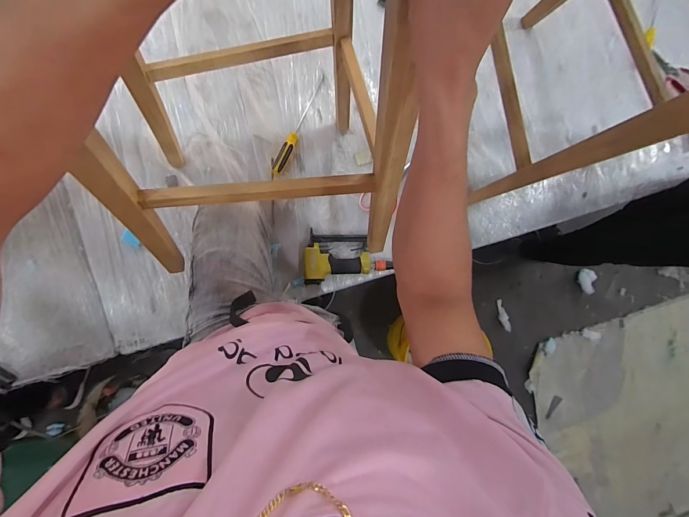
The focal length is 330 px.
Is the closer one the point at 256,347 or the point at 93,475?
the point at 93,475

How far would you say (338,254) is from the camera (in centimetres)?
86.9

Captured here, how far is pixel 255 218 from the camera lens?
2.356ft

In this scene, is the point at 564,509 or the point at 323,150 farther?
the point at 323,150

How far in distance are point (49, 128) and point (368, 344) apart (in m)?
1.39

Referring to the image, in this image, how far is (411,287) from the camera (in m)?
0.37

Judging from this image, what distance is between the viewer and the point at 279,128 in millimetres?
848

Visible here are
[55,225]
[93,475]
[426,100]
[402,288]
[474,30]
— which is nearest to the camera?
[93,475]

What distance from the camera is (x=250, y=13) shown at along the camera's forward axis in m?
0.84

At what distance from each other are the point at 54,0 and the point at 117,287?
2.563 feet

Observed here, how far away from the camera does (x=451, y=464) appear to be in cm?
22.1

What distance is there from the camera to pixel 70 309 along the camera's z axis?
2.572ft

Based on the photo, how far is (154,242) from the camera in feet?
1.87

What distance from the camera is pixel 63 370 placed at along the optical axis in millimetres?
786

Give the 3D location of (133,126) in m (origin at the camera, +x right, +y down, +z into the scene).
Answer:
(-0.509, -0.319, 0.802)

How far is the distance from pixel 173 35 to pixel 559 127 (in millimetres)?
1032

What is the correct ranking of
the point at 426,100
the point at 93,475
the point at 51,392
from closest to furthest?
the point at 93,475
the point at 426,100
the point at 51,392

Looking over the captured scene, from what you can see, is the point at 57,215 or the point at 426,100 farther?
the point at 57,215

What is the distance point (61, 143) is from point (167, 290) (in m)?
0.69

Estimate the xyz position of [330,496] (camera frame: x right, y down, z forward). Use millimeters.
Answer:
(-8, 135, 188)

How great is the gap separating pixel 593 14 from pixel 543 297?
112.3cm

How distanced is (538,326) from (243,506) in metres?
1.72

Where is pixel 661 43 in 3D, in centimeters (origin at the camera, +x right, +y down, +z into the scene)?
(93.4, -63.3, 98.1)
